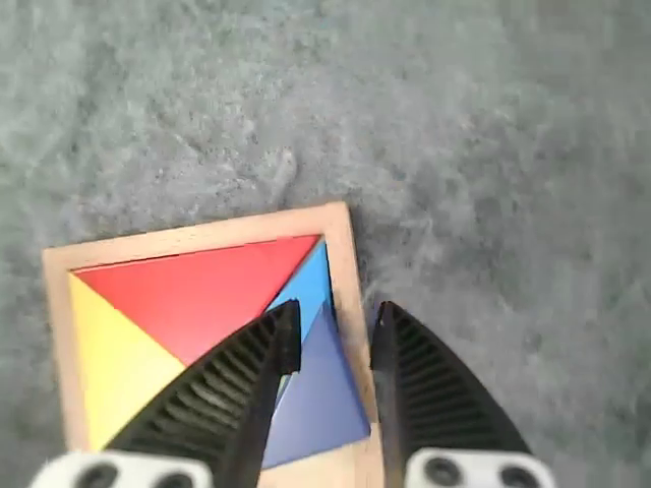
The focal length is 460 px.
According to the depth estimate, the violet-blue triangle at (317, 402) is 16.3 cm from the camera.
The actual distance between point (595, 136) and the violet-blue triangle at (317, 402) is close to 13.3 cm.
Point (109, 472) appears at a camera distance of 7.2 cm.
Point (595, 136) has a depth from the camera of 16.0 cm.
